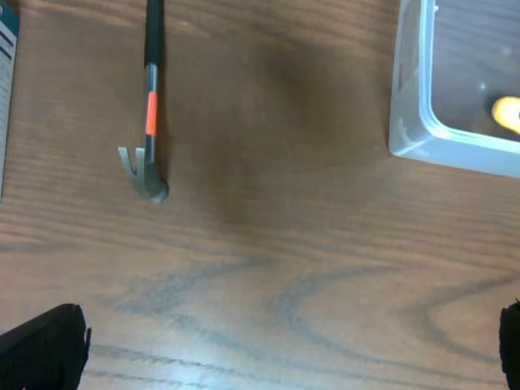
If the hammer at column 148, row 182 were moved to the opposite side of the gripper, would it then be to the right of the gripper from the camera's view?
yes

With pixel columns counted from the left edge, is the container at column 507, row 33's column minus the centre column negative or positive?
positive

